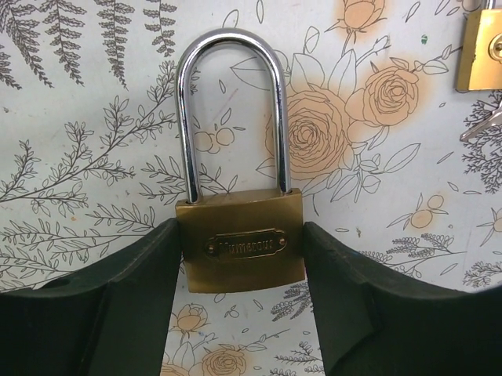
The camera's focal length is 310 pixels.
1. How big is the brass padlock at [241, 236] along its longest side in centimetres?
11.5 cm.
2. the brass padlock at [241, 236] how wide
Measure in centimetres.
4.7 cm.
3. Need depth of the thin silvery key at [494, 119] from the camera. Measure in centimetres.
14.4 cm.
